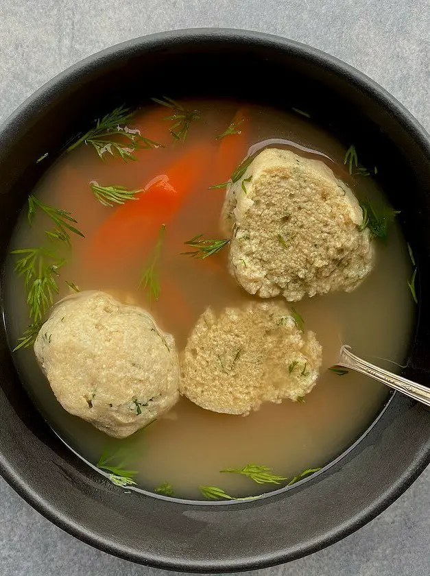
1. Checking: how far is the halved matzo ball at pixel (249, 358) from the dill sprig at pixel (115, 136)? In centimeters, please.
Looks like 8.7 cm.
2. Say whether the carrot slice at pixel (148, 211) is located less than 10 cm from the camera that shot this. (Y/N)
N.
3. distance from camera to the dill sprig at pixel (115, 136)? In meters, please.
The camera is 0.296 m from the dill sprig at pixel (115, 136).
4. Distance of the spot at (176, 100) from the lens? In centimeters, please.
Maybe 29.8 cm.
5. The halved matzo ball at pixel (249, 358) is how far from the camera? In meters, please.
About 0.291 m from the camera.
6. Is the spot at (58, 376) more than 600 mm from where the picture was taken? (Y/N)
N.
